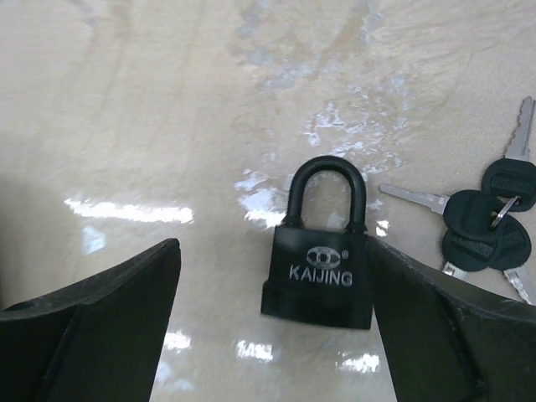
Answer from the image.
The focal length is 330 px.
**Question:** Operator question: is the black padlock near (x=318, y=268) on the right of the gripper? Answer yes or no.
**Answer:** Yes.

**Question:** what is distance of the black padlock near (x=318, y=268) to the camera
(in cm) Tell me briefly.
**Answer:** Somewhere near 16.4 centimetres.

